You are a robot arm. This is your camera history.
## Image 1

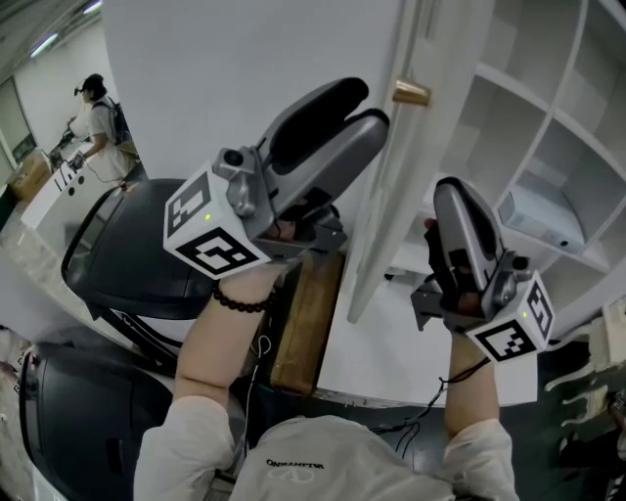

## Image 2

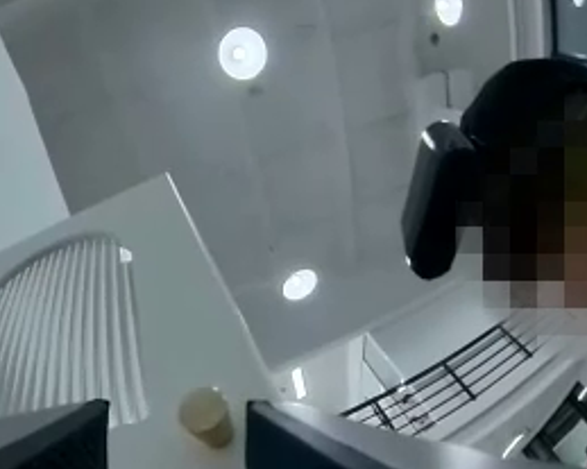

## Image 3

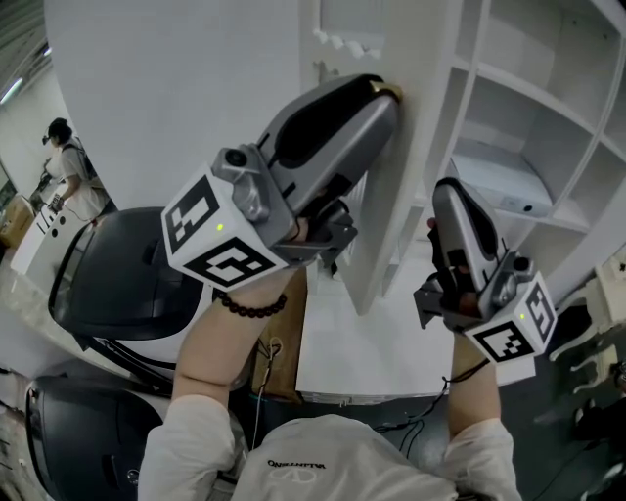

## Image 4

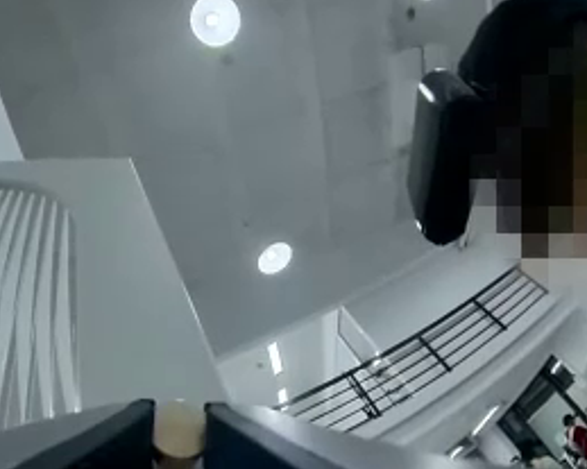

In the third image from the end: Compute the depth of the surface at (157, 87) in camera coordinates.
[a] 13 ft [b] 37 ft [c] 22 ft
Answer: a
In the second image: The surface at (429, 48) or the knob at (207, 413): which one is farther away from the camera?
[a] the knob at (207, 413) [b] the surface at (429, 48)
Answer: b
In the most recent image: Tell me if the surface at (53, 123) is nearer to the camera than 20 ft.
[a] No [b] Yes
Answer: b
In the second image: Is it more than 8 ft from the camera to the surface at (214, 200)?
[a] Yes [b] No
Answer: a
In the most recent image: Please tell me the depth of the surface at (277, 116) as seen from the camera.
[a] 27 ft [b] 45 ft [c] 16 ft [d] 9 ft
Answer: c
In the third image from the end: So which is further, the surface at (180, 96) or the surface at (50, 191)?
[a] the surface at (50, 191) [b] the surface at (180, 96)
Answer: b
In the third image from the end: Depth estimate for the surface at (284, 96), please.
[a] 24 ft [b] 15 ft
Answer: b
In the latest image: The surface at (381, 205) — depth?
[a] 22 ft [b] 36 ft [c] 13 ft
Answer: a
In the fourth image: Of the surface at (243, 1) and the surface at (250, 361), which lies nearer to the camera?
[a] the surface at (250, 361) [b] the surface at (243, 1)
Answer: b
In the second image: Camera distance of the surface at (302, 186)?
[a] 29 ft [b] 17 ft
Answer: b
